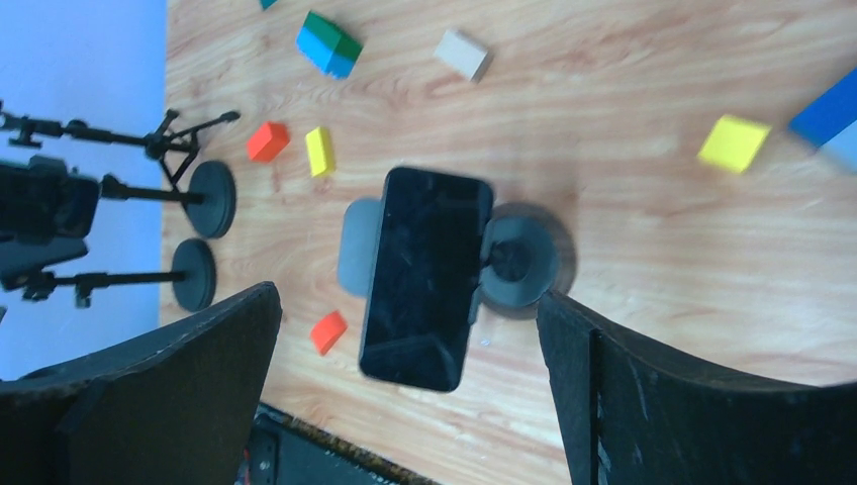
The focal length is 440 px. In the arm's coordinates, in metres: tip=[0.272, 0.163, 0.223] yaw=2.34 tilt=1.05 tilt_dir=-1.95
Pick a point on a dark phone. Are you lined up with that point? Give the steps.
Dark phone: pixel (436, 204)
Spot straight below the gripper: (584, 271)
Gap right in the image ≈ -0.061 m
Gap up in the image ≈ 0.045 m
Image right, in the arm's axes = (cos(yaw), sin(yaw)) = (cos(2.34), sin(2.34)) = (-0.696, 0.718)
Image up, in the arm's axes = (-sin(yaw), cos(yaw)) = (-0.718, -0.696)
Move = gap right * image right + gap up * image up = -0.061 * (-0.696, 0.718) + 0.045 * (-0.718, -0.696) = (0.010, -0.075) m
Goal = tip + move = (0.272, 0.163) + (0.010, -0.075) = (0.282, 0.088) m
Distance to move = sqrt(0.010^2 + (-0.075)^2) = 0.076 m
Lined up (within 0.02 m)? 0.076 >= 0.02, so no
